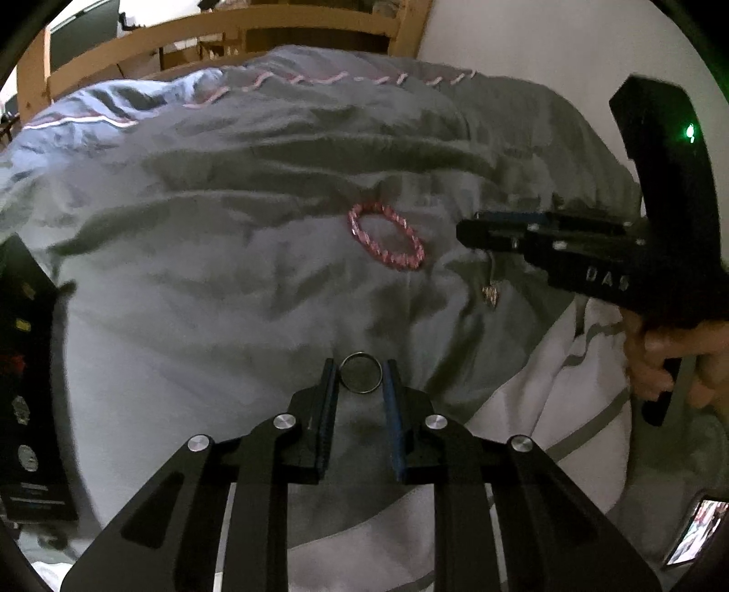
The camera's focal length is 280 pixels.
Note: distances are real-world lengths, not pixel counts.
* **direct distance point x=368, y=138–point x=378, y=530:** 28.6 cm
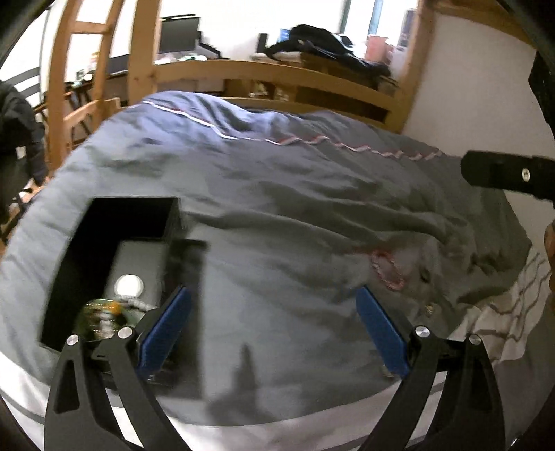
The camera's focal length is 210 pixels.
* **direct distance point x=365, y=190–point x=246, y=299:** 28.4 cm
